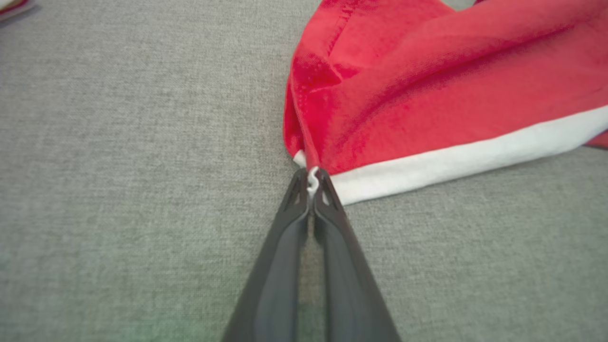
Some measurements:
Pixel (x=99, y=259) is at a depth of 7.4 centimeters.
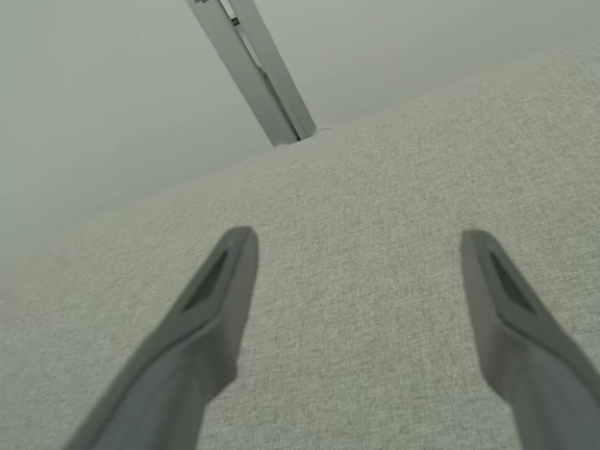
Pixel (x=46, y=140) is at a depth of 81.0 centimeters.
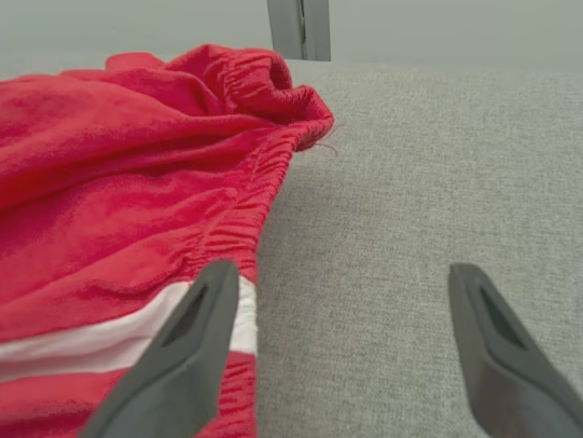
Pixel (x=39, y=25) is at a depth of 74.3 centimeters.
